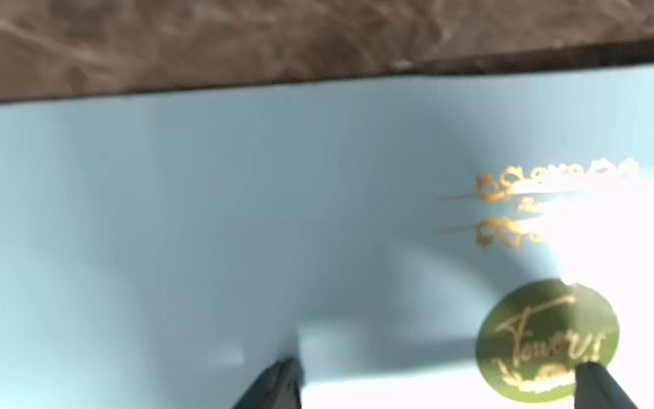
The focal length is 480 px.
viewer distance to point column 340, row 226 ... 9cm
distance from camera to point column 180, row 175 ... 9cm
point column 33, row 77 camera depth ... 8cm
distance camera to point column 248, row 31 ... 7cm
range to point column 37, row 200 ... 9cm
